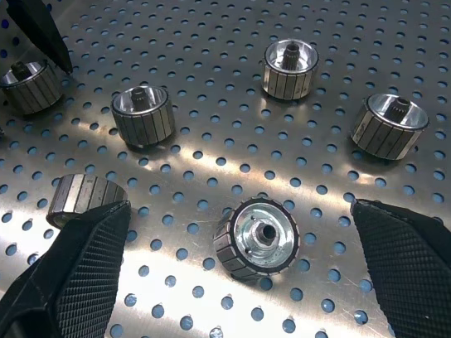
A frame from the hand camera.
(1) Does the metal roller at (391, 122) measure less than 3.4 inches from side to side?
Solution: Yes
